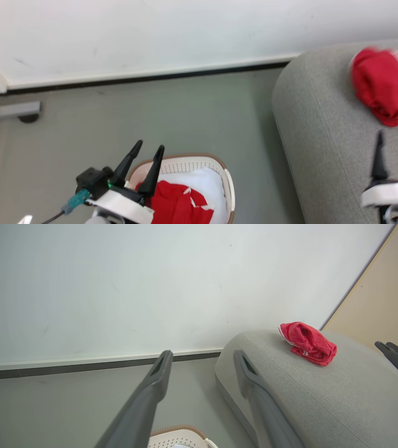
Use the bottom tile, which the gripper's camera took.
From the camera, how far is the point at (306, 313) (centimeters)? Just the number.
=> 120.3
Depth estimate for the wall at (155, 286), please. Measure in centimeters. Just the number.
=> 56.4
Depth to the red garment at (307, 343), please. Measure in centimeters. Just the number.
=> 45.9
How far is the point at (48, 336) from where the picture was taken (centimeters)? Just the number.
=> 49.3
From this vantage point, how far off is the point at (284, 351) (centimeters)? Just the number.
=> 51.6
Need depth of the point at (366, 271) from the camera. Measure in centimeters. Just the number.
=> 119.9
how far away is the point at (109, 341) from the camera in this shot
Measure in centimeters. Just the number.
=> 60.6
